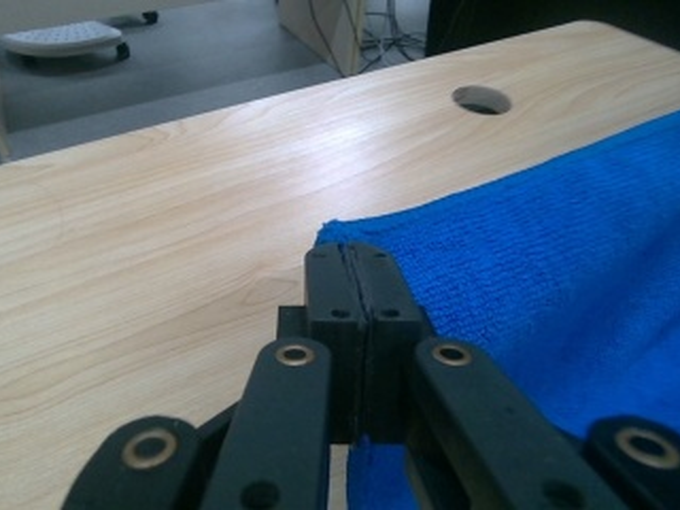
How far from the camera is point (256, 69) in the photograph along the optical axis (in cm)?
165.6

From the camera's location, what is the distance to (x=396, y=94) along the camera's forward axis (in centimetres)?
39.8

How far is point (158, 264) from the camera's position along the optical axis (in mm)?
248

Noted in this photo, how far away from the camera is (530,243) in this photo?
6.45 inches

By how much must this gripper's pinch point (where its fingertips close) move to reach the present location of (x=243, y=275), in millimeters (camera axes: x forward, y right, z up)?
(134, -52, -4)

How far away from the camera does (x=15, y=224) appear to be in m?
0.260

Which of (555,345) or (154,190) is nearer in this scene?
(555,345)

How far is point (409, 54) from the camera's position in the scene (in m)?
1.794

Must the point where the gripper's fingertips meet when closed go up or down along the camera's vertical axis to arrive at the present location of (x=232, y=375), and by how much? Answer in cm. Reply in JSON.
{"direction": "down", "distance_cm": 4.7}

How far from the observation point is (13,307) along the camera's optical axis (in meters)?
0.220

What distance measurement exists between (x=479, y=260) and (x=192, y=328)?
0.141 m

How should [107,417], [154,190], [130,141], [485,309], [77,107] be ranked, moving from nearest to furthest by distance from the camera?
[485,309], [107,417], [154,190], [130,141], [77,107]

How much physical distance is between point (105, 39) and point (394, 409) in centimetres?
185.7

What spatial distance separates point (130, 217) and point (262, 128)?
0.415ft

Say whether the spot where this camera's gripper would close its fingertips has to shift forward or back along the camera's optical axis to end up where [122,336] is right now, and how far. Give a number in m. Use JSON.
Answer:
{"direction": "forward", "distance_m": 0.101}

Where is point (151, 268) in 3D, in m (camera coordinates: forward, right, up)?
(0.246, -0.103, -0.008)

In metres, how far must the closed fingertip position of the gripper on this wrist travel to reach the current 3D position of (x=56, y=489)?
0.147

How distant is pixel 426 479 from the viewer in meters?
0.069

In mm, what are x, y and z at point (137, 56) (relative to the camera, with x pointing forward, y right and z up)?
(1659, -760, 745)

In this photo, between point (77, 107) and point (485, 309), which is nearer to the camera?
point (485, 309)

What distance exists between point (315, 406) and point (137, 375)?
0.562 ft

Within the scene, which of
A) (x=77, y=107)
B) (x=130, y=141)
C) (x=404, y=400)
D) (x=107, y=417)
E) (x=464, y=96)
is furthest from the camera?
(x=77, y=107)

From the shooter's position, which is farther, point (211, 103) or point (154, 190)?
point (211, 103)

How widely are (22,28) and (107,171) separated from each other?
112.6 centimetres

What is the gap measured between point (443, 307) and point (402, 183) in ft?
0.608

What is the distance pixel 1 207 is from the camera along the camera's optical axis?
0.879 feet

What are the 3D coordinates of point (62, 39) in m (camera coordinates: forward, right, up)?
(1.493, -0.950, 0.742)
